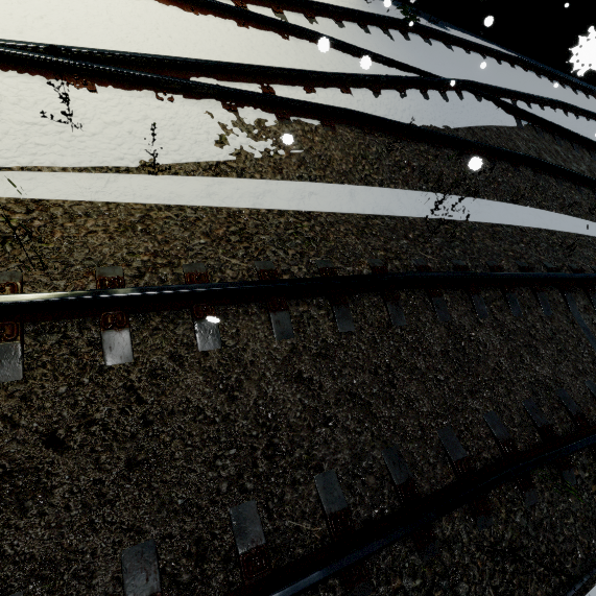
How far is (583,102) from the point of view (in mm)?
12536

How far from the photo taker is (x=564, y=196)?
7198mm

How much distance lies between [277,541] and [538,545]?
8.08ft

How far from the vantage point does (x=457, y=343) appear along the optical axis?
12.1ft

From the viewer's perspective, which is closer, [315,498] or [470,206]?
[315,498]

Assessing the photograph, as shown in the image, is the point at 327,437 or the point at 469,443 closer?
the point at 327,437

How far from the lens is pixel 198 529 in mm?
2059

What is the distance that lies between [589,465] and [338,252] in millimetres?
3601

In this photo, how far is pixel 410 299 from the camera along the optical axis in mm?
3778

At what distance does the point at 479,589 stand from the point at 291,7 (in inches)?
337

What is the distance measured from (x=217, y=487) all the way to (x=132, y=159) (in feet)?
10.3

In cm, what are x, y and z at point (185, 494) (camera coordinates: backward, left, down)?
(-213, 73, 127)

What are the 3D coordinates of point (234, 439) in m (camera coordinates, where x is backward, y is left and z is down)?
(-2.40, 0.46, 1.04)

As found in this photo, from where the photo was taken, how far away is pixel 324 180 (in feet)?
14.8

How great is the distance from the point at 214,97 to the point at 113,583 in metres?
4.64

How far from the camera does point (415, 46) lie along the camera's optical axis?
7.94 metres

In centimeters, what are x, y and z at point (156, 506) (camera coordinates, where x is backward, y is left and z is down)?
(-205, 88, 130)

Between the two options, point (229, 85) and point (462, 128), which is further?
point (462, 128)

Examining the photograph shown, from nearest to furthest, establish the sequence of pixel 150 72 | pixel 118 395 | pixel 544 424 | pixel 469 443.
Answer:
pixel 118 395
pixel 469 443
pixel 544 424
pixel 150 72

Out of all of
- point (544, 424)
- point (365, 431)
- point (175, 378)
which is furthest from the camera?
point (544, 424)

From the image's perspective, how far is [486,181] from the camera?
618cm

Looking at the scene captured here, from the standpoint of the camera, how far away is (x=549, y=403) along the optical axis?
3731 mm

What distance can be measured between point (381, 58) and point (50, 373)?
7418mm
